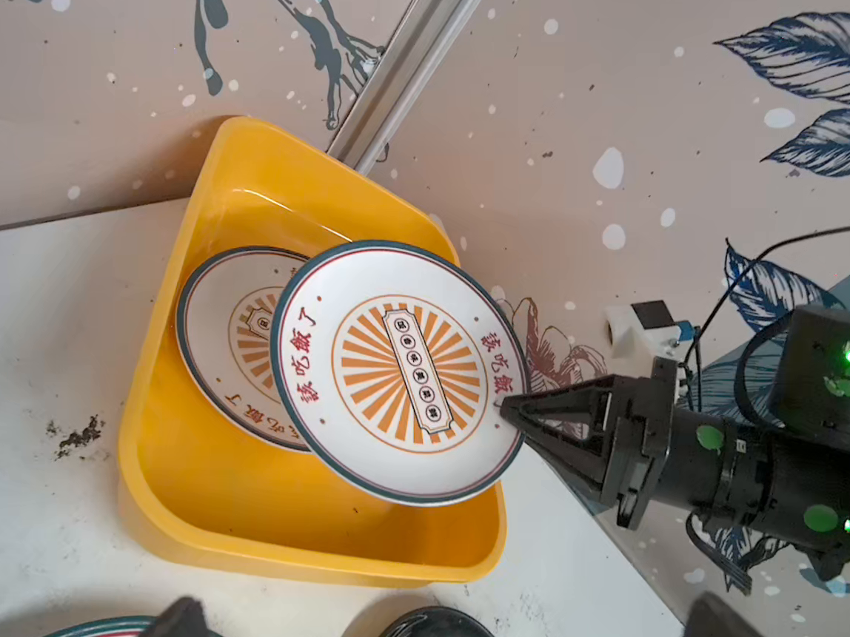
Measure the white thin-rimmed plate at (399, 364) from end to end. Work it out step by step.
Actual size ≈ 17.5 cm
Edges: (387, 500), (408, 245)
Size in the image = √((408 − 387)² + (500 − 245)²) = 256 px
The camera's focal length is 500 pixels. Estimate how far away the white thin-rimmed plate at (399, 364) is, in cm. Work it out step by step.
Depth = focal length × actual size / size in the image = 500 × 17.5 / 256 = 34.2 cm
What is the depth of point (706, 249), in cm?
46.0
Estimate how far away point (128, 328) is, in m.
0.337
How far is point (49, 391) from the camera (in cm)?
28.7
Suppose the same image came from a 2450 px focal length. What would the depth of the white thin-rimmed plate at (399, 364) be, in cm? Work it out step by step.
Depth = focal length × actual size / size in the image = 2450 × 17.5 / 256 = 167.5 cm
